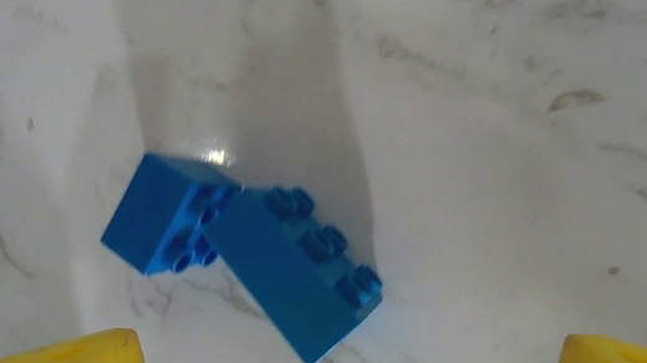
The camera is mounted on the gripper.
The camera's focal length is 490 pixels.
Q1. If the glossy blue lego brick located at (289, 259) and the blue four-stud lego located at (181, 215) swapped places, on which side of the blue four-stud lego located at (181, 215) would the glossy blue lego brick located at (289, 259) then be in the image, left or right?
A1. left

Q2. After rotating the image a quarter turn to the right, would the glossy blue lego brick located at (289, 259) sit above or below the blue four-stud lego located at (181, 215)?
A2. below

